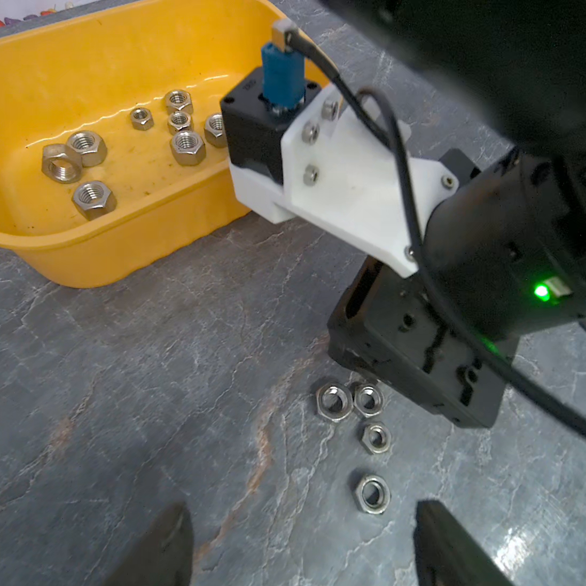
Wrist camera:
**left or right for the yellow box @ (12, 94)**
My answer: left.

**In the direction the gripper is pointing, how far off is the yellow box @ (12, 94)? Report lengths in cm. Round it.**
23 cm or so.

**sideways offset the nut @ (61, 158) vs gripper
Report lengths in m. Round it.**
Maybe 0.17 m to the left.

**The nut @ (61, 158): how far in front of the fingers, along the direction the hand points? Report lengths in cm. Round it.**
21 cm.

